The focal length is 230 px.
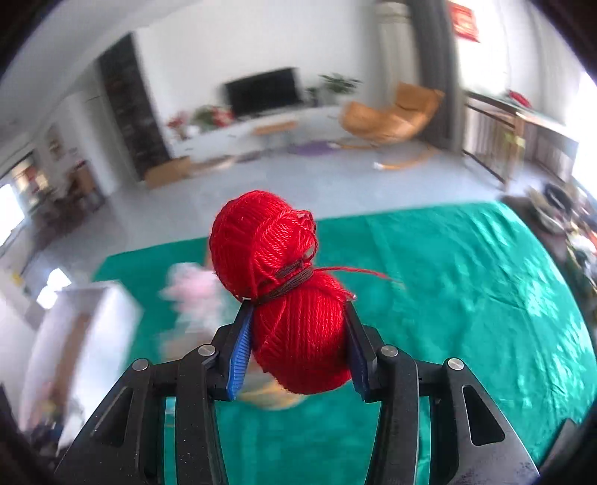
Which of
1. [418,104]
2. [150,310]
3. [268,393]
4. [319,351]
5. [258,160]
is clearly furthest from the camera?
[258,160]

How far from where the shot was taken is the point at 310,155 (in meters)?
2.165

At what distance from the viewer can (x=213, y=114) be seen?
2.298 meters

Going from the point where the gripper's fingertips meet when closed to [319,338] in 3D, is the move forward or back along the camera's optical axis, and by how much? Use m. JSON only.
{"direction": "back", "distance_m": 0.038}

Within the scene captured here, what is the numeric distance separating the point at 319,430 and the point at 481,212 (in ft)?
1.895

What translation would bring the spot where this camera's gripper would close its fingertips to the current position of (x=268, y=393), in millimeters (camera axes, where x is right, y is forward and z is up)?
(-32, 106, -137)

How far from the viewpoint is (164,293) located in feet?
1.420

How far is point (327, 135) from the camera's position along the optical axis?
7.760 ft

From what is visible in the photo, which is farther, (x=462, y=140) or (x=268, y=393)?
(x=462, y=140)

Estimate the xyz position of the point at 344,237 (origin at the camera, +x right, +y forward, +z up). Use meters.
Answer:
(0.100, 0.459, 0.021)

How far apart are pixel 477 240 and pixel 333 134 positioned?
2.340 m

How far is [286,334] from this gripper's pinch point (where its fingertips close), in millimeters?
37

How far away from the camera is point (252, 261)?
10.0 centimetres

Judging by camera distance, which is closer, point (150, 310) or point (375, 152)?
point (150, 310)

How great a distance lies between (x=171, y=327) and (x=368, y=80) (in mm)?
2839

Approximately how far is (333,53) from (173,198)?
2.356 m

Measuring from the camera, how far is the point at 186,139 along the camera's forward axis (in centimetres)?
240.8

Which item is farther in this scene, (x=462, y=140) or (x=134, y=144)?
(x=134, y=144)

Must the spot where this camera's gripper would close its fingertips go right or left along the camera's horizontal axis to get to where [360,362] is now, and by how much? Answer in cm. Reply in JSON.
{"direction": "right", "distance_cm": 2.3}

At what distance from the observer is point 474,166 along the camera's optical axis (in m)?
1.573

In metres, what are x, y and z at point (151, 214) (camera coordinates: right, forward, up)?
(-1.460, 2.010, 0.339)

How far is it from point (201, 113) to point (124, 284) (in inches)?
102.28

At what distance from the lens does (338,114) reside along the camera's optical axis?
7.278 ft

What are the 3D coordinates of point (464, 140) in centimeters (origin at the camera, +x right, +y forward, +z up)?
(164.2, 160.9, 103.9)

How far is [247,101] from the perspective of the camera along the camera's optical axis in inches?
87.99

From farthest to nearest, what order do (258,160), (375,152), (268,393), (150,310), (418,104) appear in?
(258,160)
(375,152)
(418,104)
(150,310)
(268,393)
